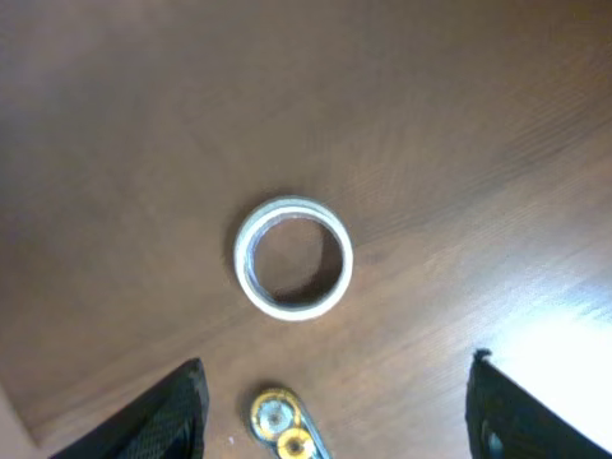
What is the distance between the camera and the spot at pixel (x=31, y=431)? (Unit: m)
0.363 m
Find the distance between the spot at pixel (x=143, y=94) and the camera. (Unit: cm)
36.6 cm
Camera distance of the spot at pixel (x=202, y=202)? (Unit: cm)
35.8 cm
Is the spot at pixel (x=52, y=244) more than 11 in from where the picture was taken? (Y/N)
Y
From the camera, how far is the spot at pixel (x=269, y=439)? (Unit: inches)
13.6 in
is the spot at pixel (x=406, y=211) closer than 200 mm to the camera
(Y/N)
N
